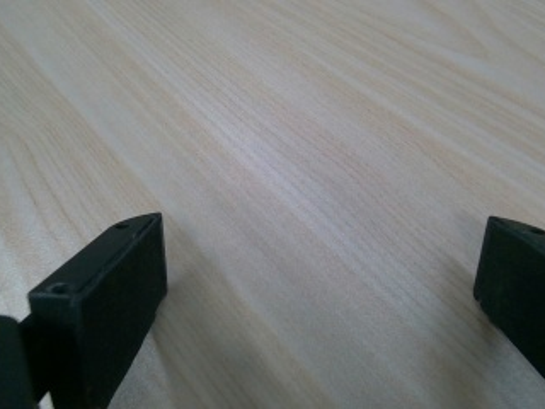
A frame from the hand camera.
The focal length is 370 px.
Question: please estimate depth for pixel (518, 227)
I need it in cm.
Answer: Depth: 7.5 cm.

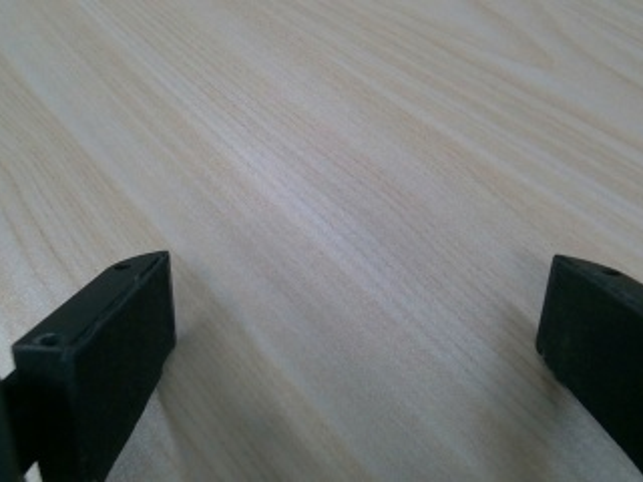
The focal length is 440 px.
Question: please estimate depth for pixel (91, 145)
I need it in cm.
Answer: Depth: 12.8 cm.

